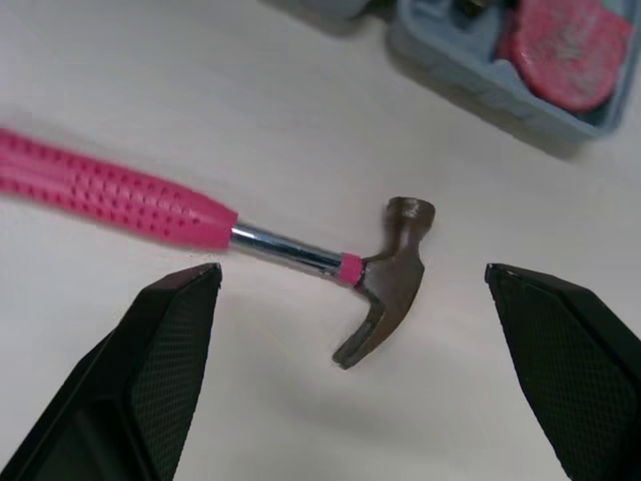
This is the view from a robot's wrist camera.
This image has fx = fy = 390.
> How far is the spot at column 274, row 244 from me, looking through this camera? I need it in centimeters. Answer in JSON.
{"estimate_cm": 14.9}
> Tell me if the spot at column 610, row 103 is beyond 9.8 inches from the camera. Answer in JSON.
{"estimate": false}
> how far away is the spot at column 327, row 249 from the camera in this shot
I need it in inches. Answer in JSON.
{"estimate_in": 6.3}
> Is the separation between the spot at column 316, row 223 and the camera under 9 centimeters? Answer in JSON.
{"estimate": false}
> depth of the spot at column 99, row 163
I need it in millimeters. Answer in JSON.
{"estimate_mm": 133}
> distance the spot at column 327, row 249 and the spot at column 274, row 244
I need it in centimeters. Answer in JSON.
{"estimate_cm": 2.4}
